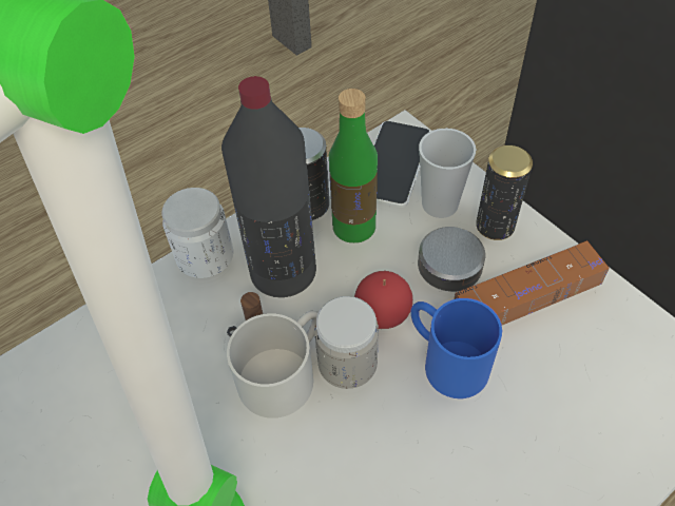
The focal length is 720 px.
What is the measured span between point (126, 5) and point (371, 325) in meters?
2.075

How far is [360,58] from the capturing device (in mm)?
2270

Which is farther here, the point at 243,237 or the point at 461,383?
the point at 243,237

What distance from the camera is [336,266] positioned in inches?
37.33

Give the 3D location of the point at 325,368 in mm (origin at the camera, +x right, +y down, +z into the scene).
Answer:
(-14, 132, 818)

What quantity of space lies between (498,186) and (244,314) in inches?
13.81

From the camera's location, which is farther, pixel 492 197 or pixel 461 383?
pixel 492 197

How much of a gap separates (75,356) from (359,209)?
0.394 meters

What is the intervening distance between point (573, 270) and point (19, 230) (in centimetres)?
151.5

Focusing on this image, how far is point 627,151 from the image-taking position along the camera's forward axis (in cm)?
121.1

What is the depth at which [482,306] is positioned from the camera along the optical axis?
31.24 inches

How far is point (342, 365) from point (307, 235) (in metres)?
0.164

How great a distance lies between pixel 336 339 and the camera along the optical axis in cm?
76.7

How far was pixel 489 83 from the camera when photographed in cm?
218.2

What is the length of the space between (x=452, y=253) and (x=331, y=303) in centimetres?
20.0

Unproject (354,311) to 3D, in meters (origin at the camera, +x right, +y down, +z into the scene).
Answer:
(0.019, 0.064, 0.788)

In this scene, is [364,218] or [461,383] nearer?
[461,383]

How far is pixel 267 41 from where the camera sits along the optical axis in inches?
91.84

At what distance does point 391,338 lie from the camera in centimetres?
88.1

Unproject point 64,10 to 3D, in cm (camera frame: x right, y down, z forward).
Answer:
(-10.6, -9.4, 27.9)

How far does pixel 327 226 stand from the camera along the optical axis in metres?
0.989
